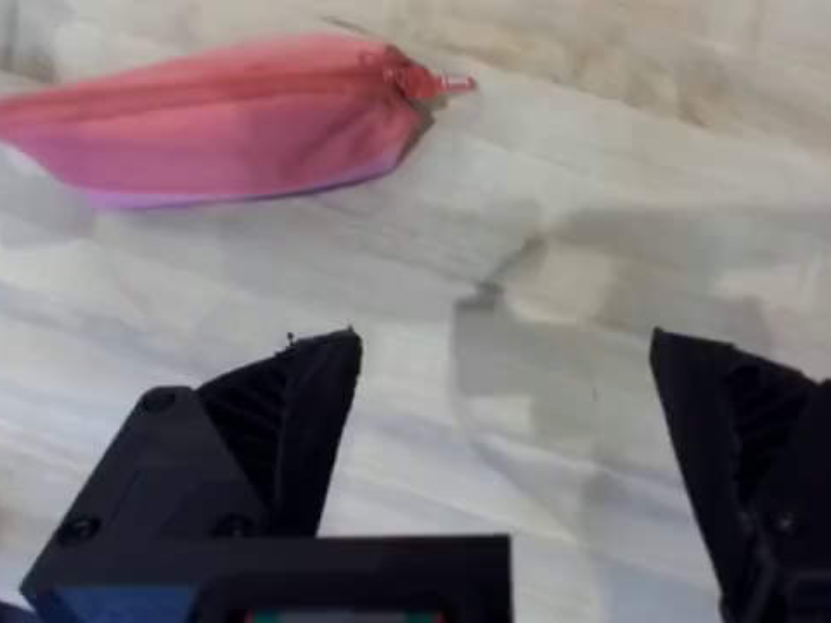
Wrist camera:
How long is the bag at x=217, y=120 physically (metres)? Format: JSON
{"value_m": 0.246}
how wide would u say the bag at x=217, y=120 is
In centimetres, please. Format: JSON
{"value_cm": 8.2}
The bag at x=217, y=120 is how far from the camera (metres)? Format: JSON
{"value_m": 0.324}
